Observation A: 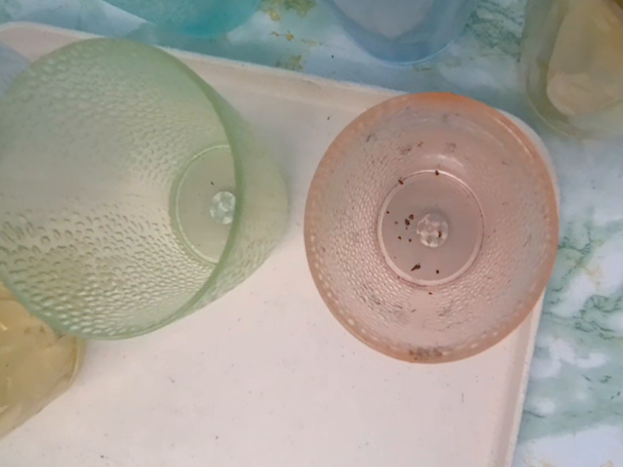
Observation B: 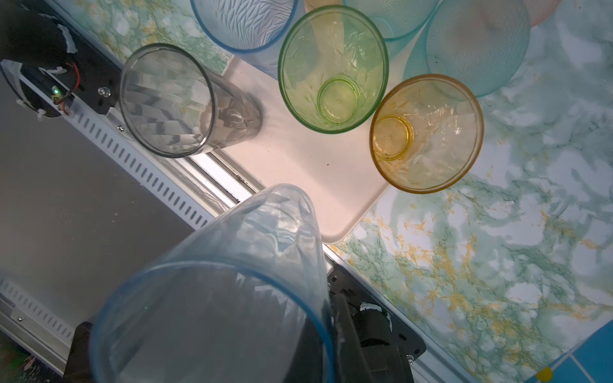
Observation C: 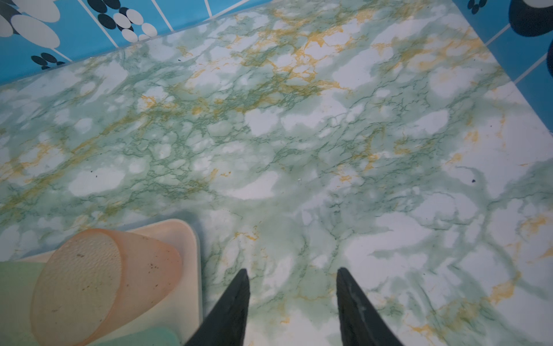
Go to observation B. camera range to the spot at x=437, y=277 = 33.4 cm
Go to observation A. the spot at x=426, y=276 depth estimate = 24.0 cm
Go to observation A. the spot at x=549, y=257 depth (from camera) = 15.9 cm
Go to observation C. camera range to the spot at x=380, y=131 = 23.4 cm
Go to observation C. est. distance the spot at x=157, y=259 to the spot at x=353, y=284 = 17.5 cm
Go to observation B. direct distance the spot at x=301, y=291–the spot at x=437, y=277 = 32.5 cm
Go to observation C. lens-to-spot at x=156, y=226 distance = 22.2 cm
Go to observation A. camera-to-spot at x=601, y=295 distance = 23.1 cm
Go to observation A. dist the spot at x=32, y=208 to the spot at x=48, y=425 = 14.8 cm
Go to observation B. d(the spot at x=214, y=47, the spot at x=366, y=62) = 24.4 cm
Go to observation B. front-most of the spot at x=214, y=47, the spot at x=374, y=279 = The spot at x=214, y=47
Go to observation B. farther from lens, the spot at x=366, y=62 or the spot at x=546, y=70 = The spot at x=546, y=70
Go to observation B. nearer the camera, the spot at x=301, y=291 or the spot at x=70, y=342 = The spot at x=301, y=291
